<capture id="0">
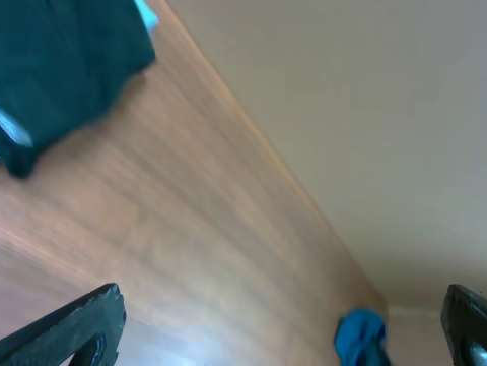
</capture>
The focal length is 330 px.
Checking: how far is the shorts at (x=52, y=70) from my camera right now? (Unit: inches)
10
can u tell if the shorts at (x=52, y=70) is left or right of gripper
left
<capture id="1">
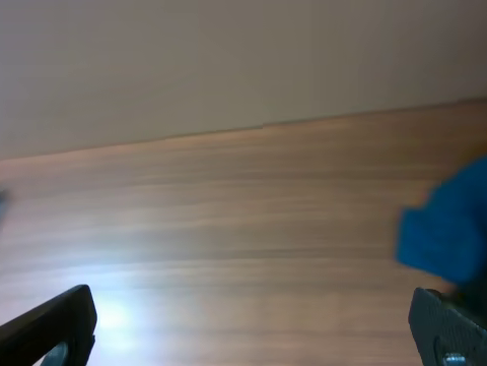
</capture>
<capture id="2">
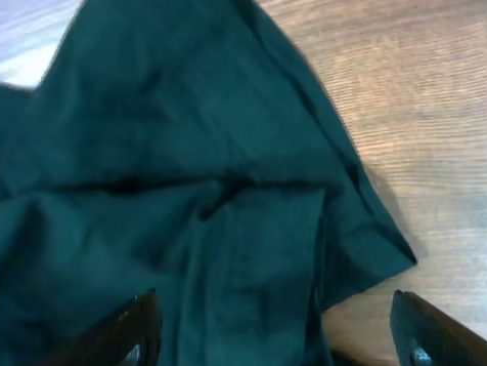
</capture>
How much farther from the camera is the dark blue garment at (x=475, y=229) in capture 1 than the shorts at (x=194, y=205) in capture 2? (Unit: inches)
8
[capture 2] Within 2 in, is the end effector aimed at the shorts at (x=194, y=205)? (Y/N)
N
